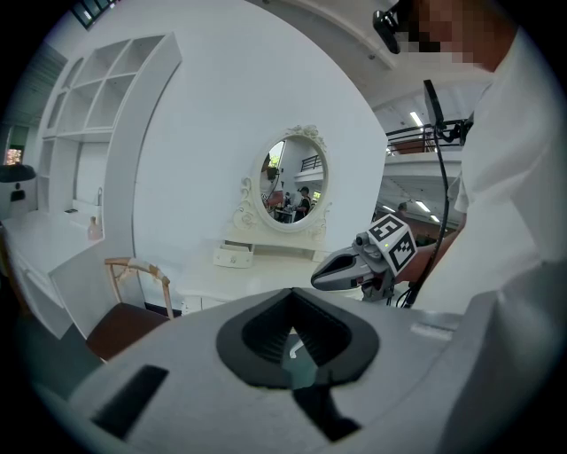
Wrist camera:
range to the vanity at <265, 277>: 57.9 cm.
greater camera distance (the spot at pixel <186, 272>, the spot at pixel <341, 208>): The spot at pixel <341, 208>.
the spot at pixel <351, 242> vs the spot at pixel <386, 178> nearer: The spot at pixel <351, 242>.
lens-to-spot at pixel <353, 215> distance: 113.1 cm.
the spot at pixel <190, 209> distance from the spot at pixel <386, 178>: 414.6 cm.
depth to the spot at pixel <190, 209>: 68.3 cm.
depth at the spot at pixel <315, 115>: 78.4 cm.
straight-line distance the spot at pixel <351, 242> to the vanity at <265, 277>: 95.2 cm.
